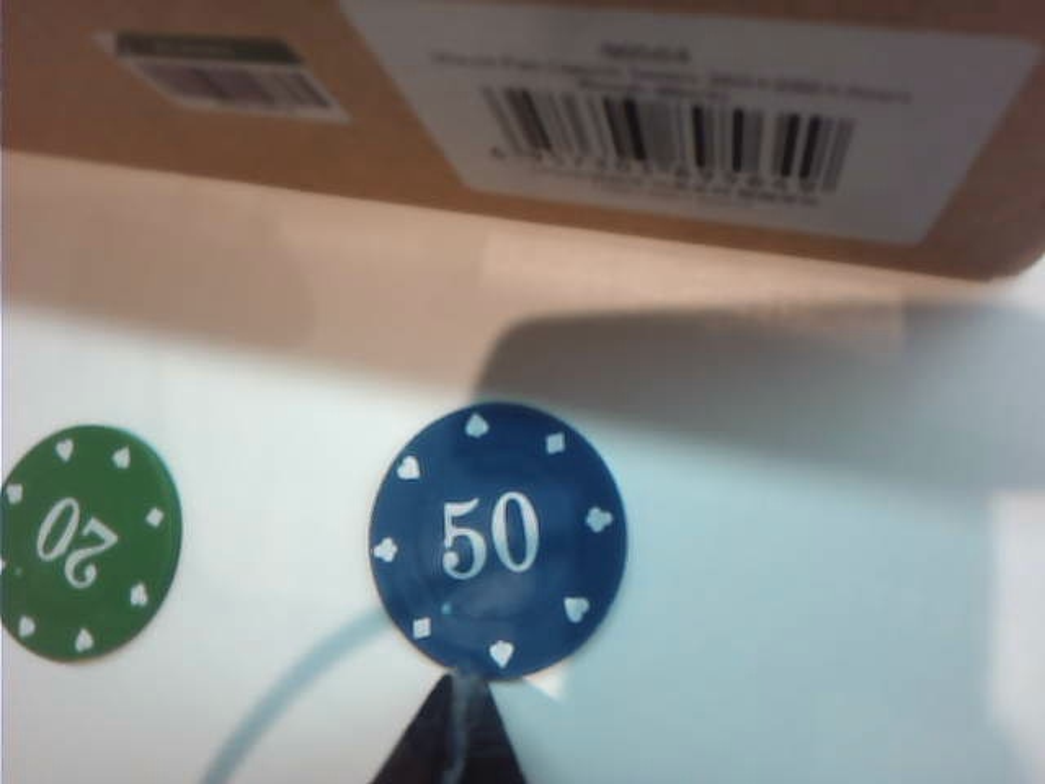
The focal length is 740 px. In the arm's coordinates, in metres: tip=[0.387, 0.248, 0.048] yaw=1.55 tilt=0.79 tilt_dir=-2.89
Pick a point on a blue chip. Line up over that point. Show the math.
Blue chip: at (498, 539)
Where the gripper would land: (486, 667)
Gap right in the picture ≈ 0.002 m
Gap up in the picture ≈ 0.017 m
Picture right, in the arm's axes = (cos(yaw), sin(yaw)) = (cos(1.55), sin(1.55)) = (0.021, 1.000)
Picture up, in the arm's axes = (-sin(yaw), cos(yaw)) = (-1.000, 0.021)
Move = gap right · picture right + gap up · picture up = 0.002 · (0.021, 1.000) + 0.017 · (-1.000, 0.021) = (-0.017, 0.002) m
Target = tip + move = (0.387, 0.248) + (-0.017, 0.002) = (0.370, 0.250) m
Distance to move = √((-0.017)² + 0.002²) = 0.017 m
Lined up already (within 0.02 m)? 0.017 < 0.02, so yes
